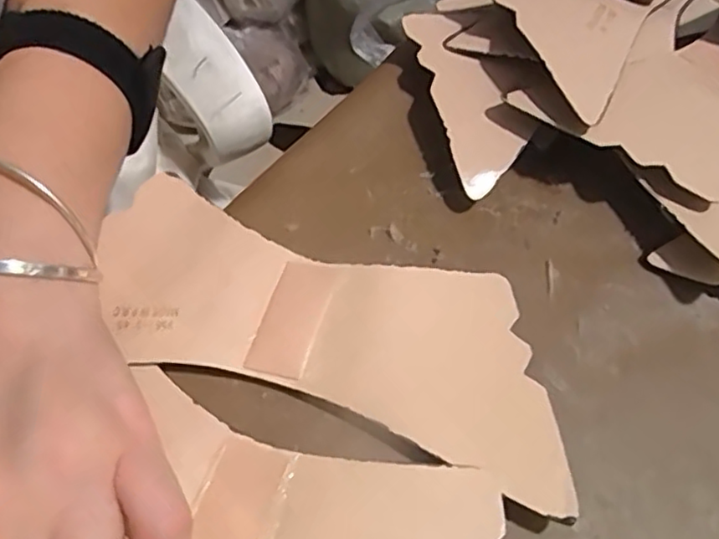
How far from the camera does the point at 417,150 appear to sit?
317 mm

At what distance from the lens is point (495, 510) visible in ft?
0.71

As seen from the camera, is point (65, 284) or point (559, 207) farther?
point (559, 207)

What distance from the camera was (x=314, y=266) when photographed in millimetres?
269

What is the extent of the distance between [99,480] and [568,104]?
234mm

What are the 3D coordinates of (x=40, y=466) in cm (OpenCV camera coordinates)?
(-8.2, 5.1, 16.2)

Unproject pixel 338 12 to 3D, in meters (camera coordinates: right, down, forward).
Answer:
(-0.039, -0.481, 1.216)

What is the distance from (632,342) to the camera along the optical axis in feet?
0.87

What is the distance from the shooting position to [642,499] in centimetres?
23.4

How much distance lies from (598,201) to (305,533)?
0.20 m

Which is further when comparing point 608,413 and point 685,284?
point 685,284

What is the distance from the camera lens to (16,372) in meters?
0.17

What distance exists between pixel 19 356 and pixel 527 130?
0.752 ft

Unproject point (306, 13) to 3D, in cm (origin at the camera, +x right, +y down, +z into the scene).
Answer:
(-10.7, -52.0, 131.6)

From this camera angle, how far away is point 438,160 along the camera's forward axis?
306 millimetres

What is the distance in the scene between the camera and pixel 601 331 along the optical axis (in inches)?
10.57

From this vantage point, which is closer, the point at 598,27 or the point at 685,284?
the point at 685,284

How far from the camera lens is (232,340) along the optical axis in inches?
9.89

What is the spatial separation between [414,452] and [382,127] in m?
0.17

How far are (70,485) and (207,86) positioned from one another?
300 mm

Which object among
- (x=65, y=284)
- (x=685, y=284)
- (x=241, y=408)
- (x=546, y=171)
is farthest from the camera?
(x=546, y=171)

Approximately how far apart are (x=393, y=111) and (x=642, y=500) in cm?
21.0

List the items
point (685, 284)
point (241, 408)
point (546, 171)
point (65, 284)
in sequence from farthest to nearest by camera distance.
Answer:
1. point (546, 171)
2. point (685, 284)
3. point (241, 408)
4. point (65, 284)
